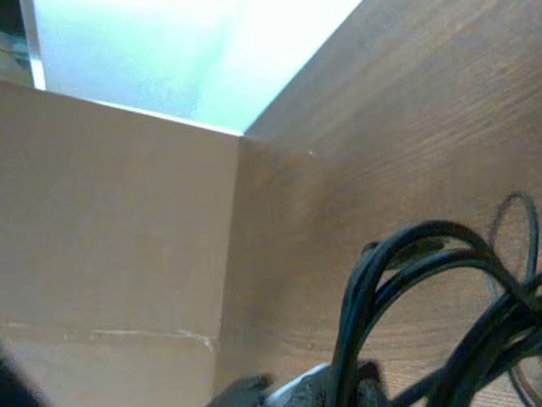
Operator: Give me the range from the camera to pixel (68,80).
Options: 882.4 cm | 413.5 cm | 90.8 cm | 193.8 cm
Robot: 90.8 cm
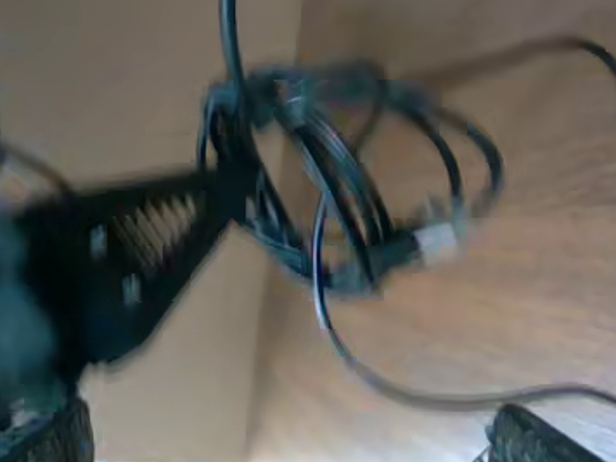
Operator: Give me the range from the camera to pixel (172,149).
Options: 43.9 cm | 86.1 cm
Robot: 86.1 cm
